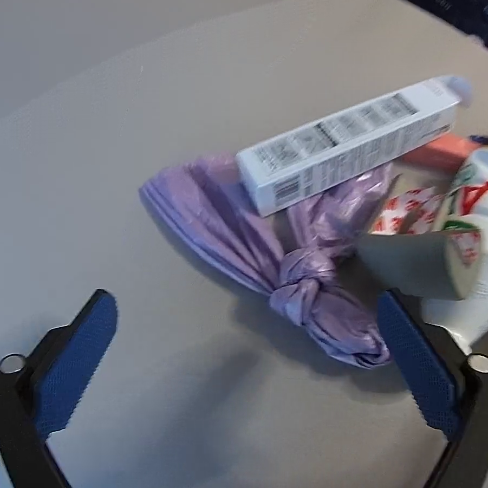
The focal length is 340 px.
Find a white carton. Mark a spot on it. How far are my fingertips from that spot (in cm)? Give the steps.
Where the fingertips would meet: pixel (248, 297), depth ≈ 13.1 cm
White carton: pixel (320, 154), depth ≈ 16.0 cm
Ahead = object depth − fingertip depth = 16.0 − 13.1 = 2.9 cm
Right of the fingertips ≈ 3.6 cm
Down from the fingertips ≈ -6.2 cm
Total distance = √(ahead² + right² + down²) = √(2.9² + 3.6² + (-6.2)²) = 7.7 cm
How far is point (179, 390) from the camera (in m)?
0.13
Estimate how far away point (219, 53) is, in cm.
27.1
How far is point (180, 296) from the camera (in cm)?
15.4
